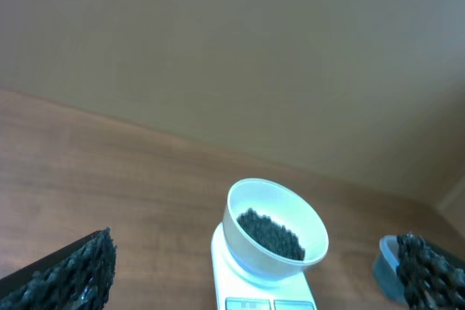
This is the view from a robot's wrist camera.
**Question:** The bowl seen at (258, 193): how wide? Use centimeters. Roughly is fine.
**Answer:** It measures about 16 centimeters.

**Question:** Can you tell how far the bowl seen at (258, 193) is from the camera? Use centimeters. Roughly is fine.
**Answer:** 52 centimeters, roughly.

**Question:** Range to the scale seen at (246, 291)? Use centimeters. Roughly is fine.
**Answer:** The scale seen at (246, 291) sits about 41 centimeters away.

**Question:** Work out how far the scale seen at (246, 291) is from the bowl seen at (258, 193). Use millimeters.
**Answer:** Looks like 156 millimeters.

